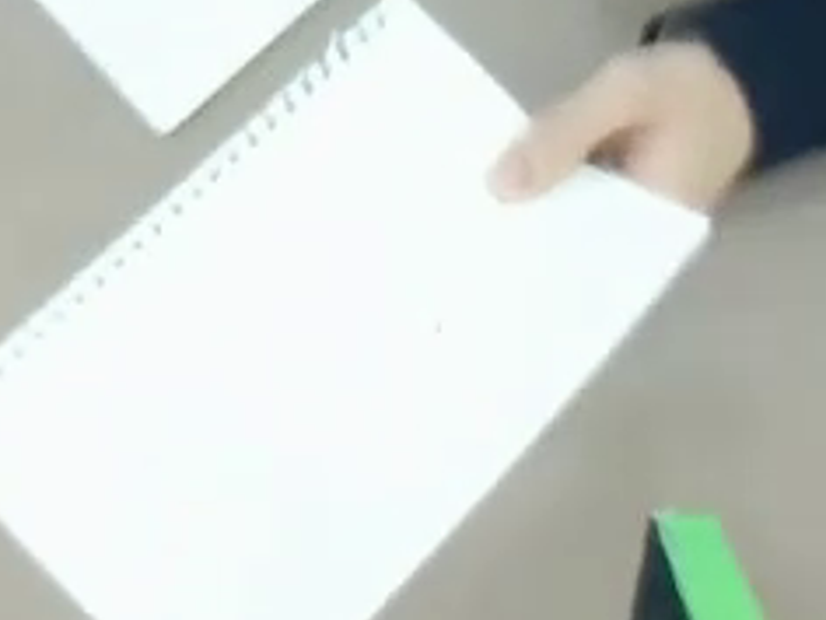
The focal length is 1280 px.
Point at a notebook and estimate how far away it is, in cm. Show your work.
Location: (264, 404)
Edges: (171, 192), (478, 499)
Size in the image = √((478 − 171)² + (499 − 192)²) = 434 px
True size ≈ 17.8 cm
Distance = focal length × true size / size in the image = 1280 × 17.8 / 434 = 52.5 cm
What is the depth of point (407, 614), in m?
0.48
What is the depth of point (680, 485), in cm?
47.3
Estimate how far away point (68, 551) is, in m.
0.50
